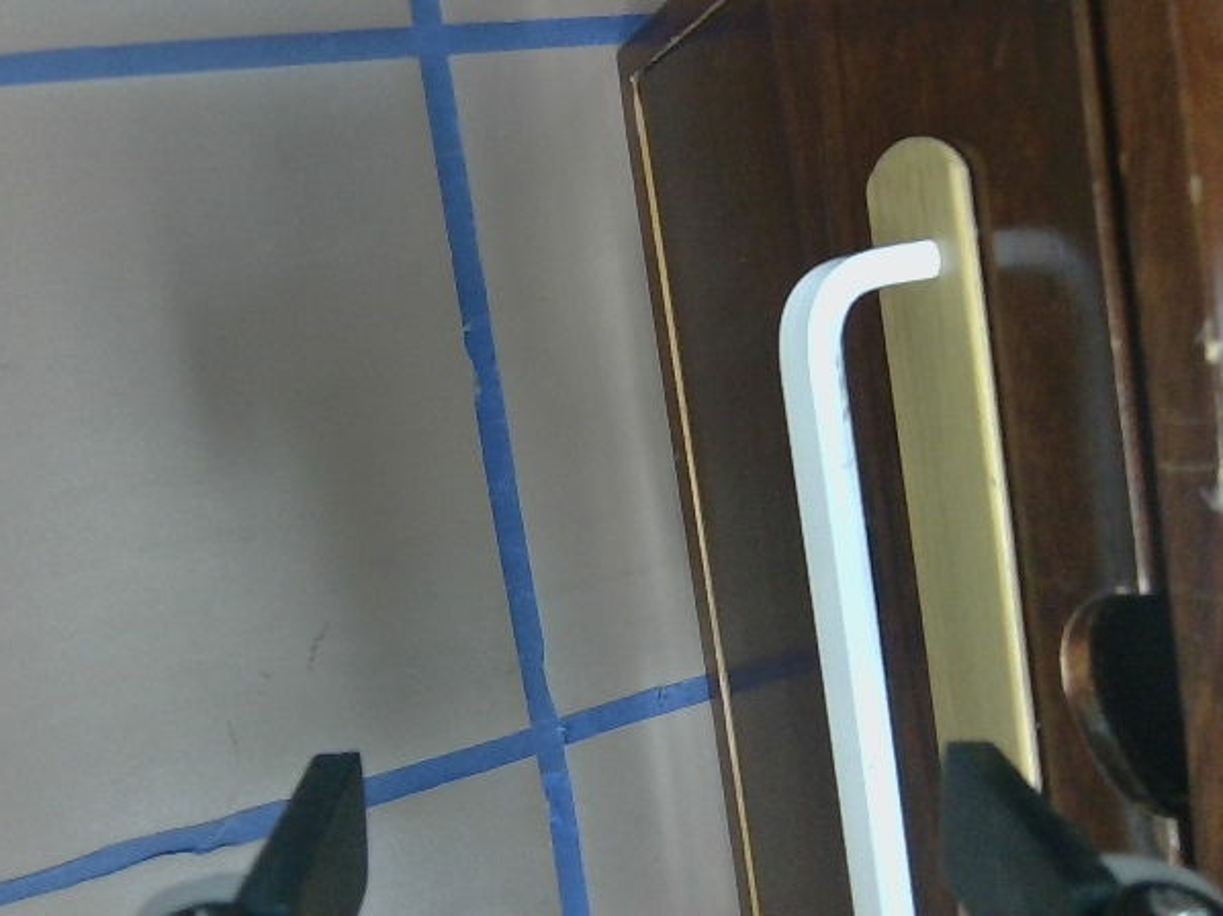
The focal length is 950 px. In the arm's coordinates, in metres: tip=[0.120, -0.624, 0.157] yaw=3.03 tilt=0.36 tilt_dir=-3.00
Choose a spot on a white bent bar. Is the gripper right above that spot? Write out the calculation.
White bent bar: pixel (821, 301)
Where the gripper would land: (442, 590)
Offset right in the picture ≈ 0.041 m
Offset up in the picture ≈ 0.080 m
Picture right, in the arm's axes = (cos(yaw), sin(yaw)) = (cos(3.03), sin(3.03)) = (-0.994, 0.111)
Picture up, in the arm's axes = (-sin(yaw), cos(yaw)) = (-0.111, -0.994)
Move = offset right × picture right + offset up × picture up = 0.041 × (-0.994, 0.111) + 0.080 × (-0.111, -0.994) = (-0.050, -0.075) m
New position = tip + move = (0.120, -0.624) + (-0.050, -0.075) = (0.070, -0.699) m
Distance to move = √((-0.050)² + (-0.075)²) = 0.090 m
Lined up (within 0.02 m)? 0.090 ≥ 0.02, so no
